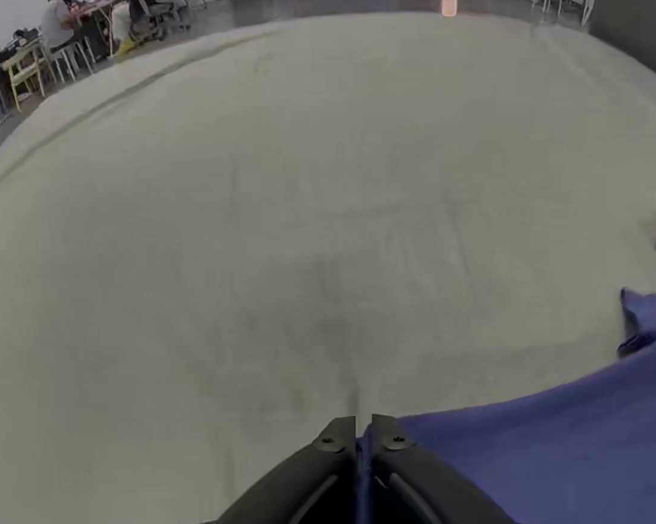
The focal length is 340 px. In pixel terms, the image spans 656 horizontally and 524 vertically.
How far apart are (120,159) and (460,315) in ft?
1.575

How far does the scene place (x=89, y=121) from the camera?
0.555m

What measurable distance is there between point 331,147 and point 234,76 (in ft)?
1.100

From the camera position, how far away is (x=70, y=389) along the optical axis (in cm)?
22.2

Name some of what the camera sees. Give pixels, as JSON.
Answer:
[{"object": "shirt", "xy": [590, 492]}]

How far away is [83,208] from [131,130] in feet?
0.613

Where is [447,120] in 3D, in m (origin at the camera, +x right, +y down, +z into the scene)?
(0.150, -0.182, 0.395)

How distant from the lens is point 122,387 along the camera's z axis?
22.1cm

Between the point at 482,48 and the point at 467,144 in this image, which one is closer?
the point at 467,144

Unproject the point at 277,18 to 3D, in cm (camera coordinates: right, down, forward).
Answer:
(-60.1, -266.1, 312.2)

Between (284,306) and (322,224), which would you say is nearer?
(284,306)

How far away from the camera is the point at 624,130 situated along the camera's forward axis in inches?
14.85

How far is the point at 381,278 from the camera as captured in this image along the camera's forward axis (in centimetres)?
25.7

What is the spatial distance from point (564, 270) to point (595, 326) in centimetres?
5.6

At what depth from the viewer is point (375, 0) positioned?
3.514 meters

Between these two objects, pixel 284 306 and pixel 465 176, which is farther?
pixel 465 176

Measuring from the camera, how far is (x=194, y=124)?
1.483 ft

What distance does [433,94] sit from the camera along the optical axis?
44.2cm
